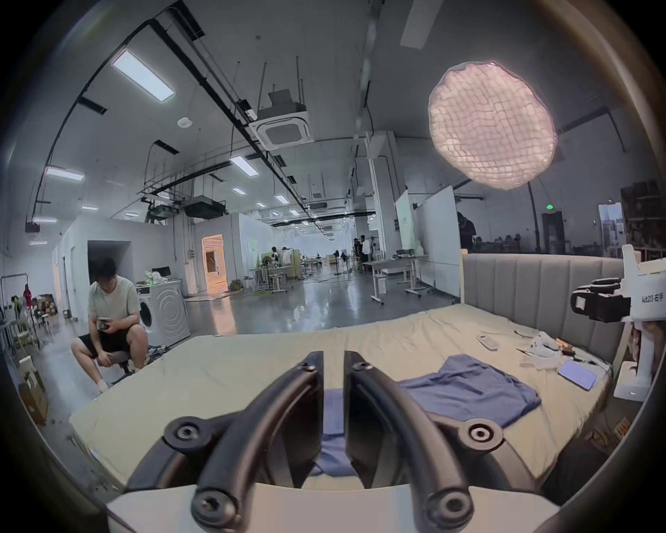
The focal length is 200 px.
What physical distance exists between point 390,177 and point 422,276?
3.683 m

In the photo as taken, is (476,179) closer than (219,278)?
Yes

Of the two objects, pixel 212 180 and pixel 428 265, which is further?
pixel 212 180

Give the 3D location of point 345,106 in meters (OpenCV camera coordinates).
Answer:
(0.348, -4.602, 4.439)

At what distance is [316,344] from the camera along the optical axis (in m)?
0.977

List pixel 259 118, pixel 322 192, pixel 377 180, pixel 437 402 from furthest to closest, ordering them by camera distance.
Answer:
pixel 322 192, pixel 377 180, pixel 259 118, pixel 437 402

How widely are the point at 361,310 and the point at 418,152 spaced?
677.1 cm

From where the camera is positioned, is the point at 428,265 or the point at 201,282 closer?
the point at 428,265

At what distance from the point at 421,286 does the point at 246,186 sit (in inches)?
285.61

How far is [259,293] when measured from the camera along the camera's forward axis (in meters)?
5.841

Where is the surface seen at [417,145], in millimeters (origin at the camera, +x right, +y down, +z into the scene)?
(3242, -4701, 6227)

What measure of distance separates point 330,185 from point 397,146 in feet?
10.590

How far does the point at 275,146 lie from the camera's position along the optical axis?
3379 mm

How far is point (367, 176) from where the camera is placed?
7.127m

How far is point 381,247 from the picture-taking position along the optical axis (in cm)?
635.9

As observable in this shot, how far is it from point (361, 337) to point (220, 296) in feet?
20.363

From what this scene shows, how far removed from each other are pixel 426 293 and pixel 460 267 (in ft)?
8.231

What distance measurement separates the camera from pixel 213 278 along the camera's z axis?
6758 millimetres

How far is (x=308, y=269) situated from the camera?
7195 mm

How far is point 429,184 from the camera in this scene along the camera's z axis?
285.13 inches

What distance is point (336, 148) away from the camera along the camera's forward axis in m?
6.569

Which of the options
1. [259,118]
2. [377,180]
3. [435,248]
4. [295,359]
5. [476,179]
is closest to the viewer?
[295,359]

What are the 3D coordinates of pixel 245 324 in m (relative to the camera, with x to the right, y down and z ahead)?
(-1.466, 0.951, 3.012)
